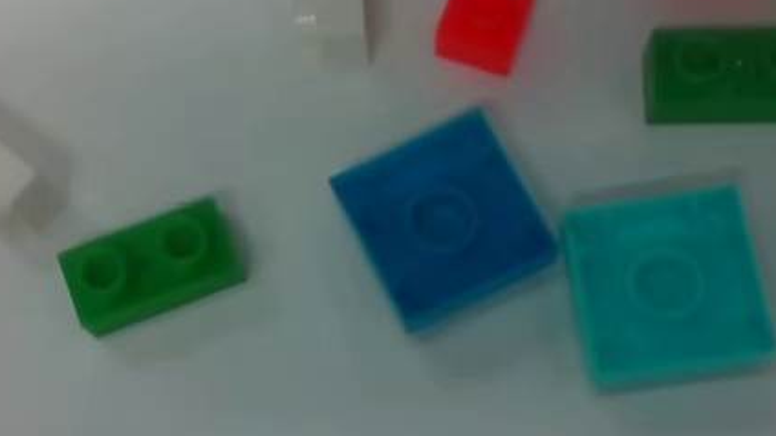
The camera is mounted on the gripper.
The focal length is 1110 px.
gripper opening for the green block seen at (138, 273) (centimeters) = 1.7
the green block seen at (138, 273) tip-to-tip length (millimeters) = 32
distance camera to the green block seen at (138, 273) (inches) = 8.1
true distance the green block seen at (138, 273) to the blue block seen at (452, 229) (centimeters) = 5.9
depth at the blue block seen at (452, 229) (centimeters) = 20.5
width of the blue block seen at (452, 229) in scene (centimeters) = 3.1
